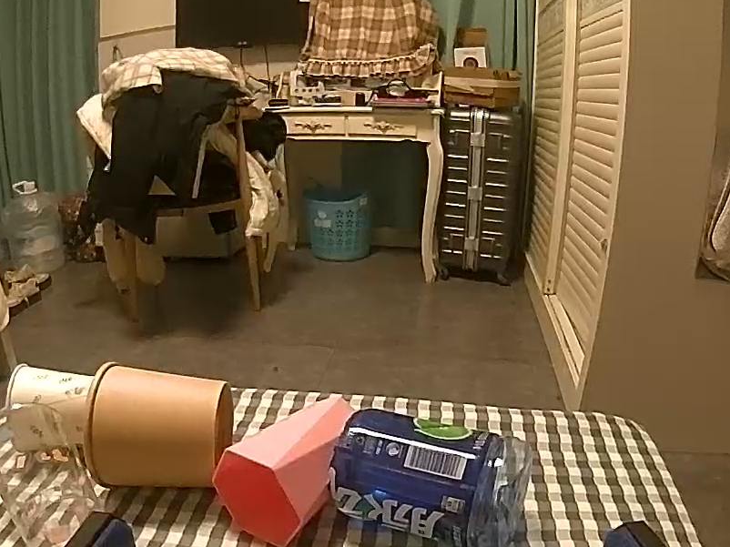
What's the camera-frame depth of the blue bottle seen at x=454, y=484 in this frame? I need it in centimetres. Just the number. 30.1
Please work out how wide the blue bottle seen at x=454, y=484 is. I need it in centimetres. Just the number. 6.8
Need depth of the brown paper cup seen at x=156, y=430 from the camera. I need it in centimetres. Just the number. 34.0
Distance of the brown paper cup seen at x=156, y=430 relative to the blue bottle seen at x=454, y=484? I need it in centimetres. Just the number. 18.9
